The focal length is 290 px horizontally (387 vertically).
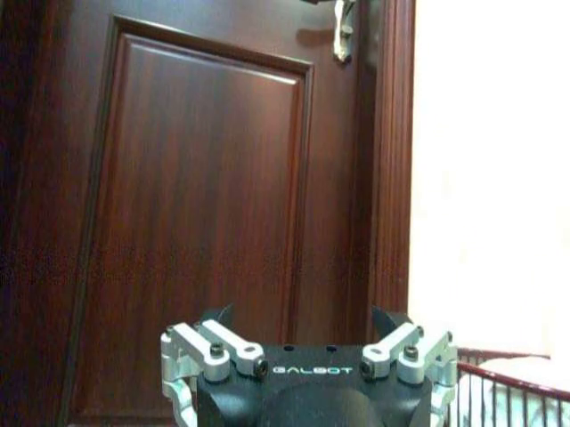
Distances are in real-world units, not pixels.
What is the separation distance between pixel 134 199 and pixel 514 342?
0.830 metres

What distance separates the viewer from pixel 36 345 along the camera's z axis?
526 millimetres

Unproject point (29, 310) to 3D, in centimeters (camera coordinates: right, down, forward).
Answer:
(-47.9, 13.3, 52.7)

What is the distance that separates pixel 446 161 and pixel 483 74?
20.0cm

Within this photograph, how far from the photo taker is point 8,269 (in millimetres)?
518

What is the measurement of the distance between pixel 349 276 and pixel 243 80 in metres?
0.411

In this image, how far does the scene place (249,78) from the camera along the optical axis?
2.161 feet

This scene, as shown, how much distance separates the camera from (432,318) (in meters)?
0.582

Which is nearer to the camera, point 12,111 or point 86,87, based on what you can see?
point 12,111

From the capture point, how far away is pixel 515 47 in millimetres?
706

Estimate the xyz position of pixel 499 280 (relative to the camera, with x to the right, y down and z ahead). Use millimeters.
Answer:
(456, 108, 628)

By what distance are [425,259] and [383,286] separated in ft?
0.358

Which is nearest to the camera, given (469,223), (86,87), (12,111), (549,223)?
(12,111)

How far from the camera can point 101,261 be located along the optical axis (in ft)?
1.841

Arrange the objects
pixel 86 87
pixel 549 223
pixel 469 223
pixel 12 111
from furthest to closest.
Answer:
1. pixel 549 223
2. pixel 469 223
3. pixel 86 87
4. pixel 12 111

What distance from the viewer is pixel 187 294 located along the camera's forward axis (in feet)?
1.939

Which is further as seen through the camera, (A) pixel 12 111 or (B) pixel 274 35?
(B) pixel 274 35

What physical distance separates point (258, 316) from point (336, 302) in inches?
6.92

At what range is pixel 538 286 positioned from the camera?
2.124 ft

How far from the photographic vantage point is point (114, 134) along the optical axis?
58.5 centimetres

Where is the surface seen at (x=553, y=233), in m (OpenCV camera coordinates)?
(0.615, 0.033, 0.673)

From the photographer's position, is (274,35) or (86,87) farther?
(274,35)

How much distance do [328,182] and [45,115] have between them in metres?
0.583
